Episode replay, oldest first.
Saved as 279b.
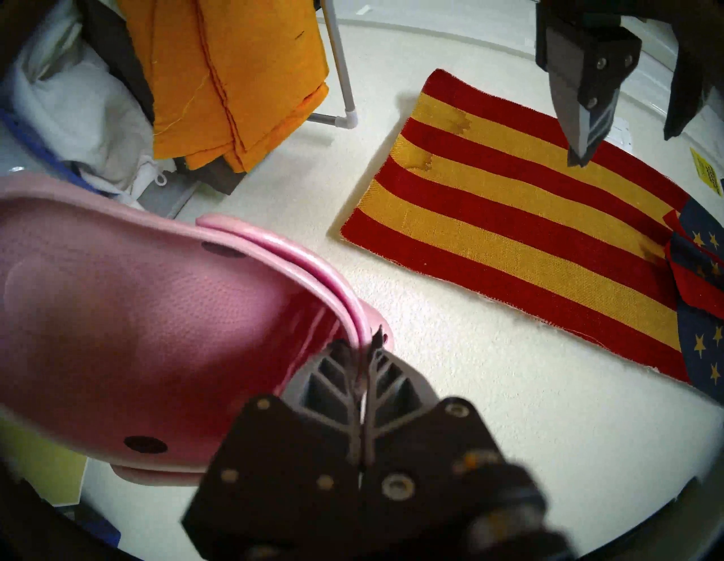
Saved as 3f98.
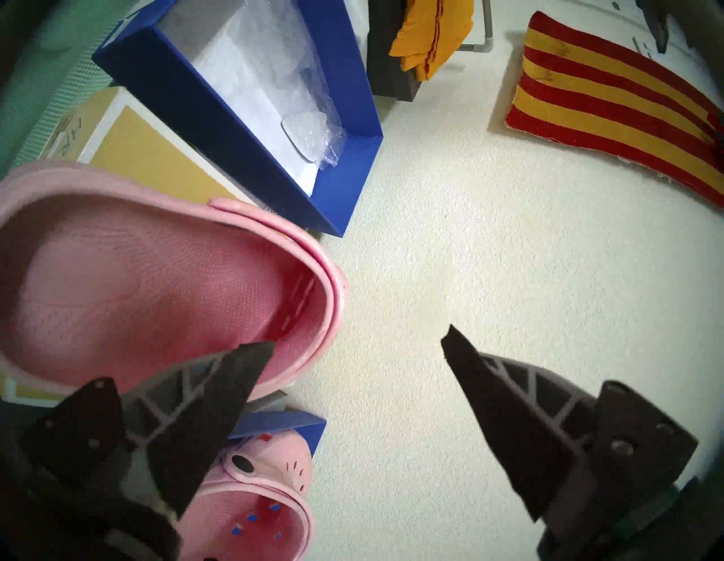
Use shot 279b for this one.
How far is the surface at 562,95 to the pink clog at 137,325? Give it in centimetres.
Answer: Around 22.3 centimetres
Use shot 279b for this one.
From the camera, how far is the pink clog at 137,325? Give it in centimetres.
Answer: Around 11.3 centimetres
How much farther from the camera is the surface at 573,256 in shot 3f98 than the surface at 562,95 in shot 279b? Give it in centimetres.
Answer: 22.0 centimetres
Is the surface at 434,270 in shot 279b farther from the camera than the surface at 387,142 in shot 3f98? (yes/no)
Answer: No
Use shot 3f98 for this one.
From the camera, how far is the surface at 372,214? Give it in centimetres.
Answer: Around 43.0 centimetres
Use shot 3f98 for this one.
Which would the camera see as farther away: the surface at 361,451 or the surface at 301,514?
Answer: The surface at 361,451
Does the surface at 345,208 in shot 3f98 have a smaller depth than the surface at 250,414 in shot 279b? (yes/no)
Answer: No
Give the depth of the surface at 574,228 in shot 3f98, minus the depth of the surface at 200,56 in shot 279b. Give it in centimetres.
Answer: 15.9 centimetres
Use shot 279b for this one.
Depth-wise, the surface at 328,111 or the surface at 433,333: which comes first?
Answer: The surface at 433,333
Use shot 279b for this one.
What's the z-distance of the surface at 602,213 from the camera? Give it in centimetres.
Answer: Around 33.0 centimetres
